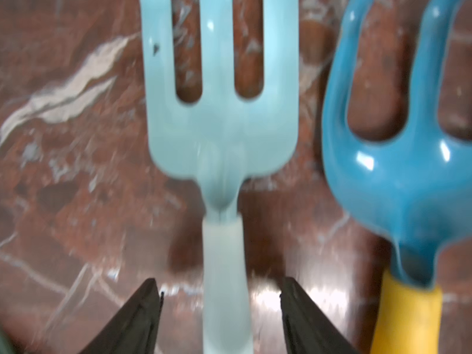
how much to nudge the hand left or right for the yellow handle at 408,326
Tell me briefly. Probably 7.3 cm right.
